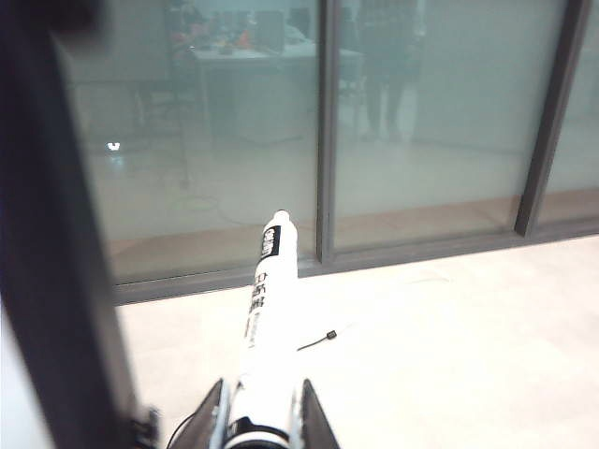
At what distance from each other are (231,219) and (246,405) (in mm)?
1541

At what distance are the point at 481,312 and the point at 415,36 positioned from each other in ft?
3.571

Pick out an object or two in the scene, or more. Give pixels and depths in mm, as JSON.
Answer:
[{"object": "marker pen", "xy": [266, 309], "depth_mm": 122}]

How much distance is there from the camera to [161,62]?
4.215ft

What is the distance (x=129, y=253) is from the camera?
1617mm

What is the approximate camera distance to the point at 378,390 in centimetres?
138.0

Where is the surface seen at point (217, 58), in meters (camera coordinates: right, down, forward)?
(-0.269, -0.508, 1.317)

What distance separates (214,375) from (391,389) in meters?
0.587

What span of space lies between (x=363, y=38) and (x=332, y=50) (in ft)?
0.374

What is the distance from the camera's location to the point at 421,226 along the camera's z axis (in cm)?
185.6

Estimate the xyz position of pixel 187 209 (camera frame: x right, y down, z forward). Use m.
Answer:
(-0.426, -0.051, 1.547)

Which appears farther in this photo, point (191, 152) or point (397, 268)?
point (397, 268)

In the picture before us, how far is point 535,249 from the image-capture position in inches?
86.47

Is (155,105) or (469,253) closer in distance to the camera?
(155,105)

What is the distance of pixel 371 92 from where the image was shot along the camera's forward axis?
1.491 meters

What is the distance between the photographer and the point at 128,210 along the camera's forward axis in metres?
1.493

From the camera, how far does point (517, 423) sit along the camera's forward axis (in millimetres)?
1262
